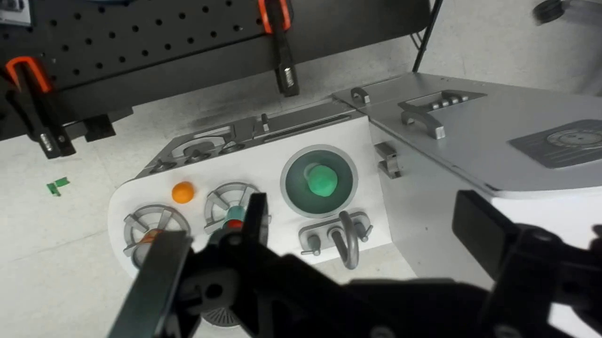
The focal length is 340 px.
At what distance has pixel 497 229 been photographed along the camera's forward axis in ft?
0.42

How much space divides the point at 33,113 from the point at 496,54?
1.15m

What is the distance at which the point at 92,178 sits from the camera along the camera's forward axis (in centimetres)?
111.6

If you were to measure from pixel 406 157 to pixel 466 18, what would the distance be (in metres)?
0.72

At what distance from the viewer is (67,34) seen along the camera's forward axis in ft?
1.15

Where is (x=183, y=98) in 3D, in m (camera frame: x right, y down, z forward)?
(-0.365, -0.221, 1.066)

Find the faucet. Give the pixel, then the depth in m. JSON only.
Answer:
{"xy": [351, 239], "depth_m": 0.584}

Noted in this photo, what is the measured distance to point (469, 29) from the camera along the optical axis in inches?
40.12

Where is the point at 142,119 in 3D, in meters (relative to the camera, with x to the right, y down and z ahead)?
(-0.495, -0.159, 1.078)

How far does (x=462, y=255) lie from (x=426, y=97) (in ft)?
1.18

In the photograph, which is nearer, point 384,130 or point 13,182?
point 384,130

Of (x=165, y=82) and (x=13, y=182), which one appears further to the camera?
(x=13, y=182)

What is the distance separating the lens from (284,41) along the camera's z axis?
35.6 cm

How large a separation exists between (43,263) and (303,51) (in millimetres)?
1279

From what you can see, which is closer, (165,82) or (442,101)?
(165,82)

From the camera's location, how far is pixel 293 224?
0.75 metres

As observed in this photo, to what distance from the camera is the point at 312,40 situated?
37.3 centimetres

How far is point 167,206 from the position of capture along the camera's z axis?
70.0cm
